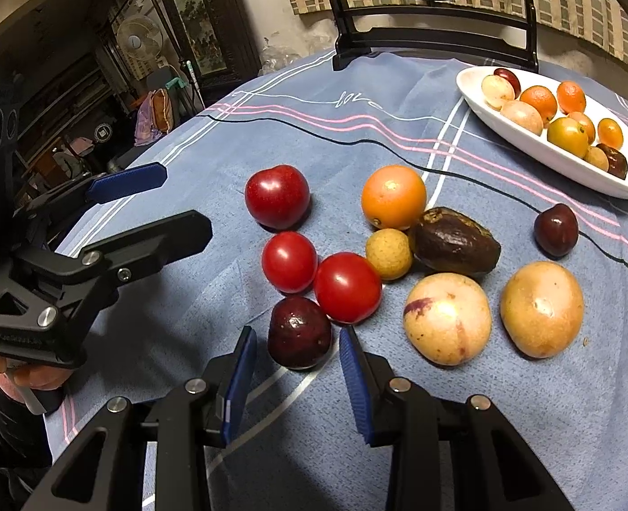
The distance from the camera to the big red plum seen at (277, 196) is sixteen centimetres.
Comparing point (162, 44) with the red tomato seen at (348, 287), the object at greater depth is point (162, 44).
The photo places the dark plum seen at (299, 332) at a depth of eleven centimetres.
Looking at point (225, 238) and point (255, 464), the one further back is point (225, 238).
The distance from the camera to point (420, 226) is twelve centimetres.
